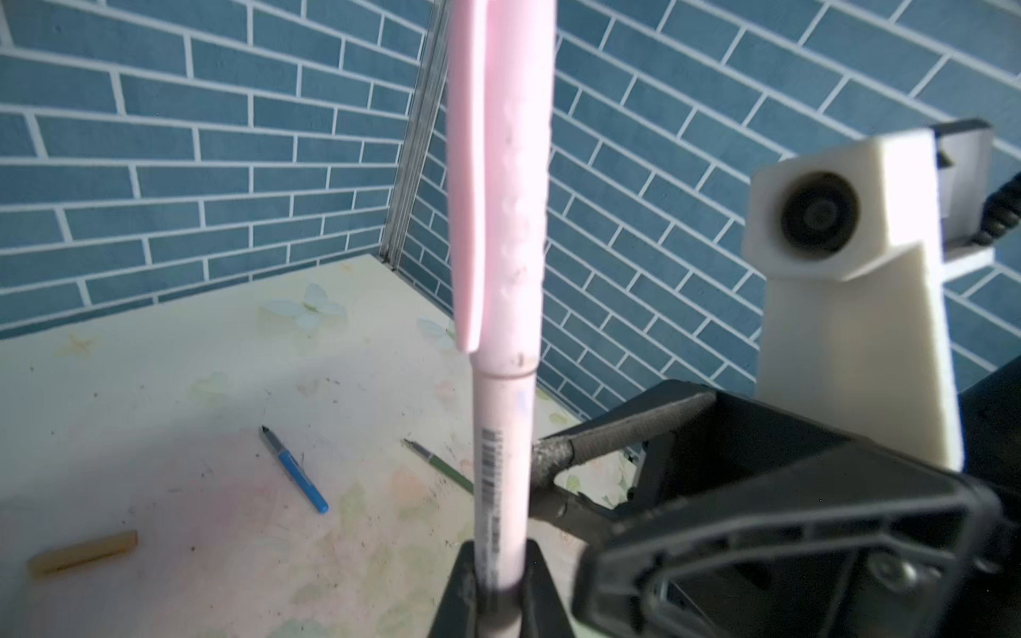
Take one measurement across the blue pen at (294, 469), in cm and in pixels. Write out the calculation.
Real span: about 12.3 cm
Endpoints: (262, 426), (325, 512)
Apparent span = sqrt((325 - 262)^2 + (512 - 426)^2) = 107 px
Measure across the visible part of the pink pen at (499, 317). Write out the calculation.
Real span: about 1.2 cm
Endpoints: (454, 315), (540, 319)
Apparent span = sqrt((540 - 454)^2 + (319 - 315)^2) = 86 px
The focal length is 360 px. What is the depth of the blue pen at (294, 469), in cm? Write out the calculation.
Depth = focal length * real span / apparent span = 360 * 12.3 / 107 = 41.4 cm
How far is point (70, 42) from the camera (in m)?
0.305
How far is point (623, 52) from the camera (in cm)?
49.6
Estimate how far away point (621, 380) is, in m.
0.668
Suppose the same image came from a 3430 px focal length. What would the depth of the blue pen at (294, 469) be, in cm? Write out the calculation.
Depth = focal length * real span / apparent span = 3430 * 12.3 / 107 = 394.3 cm
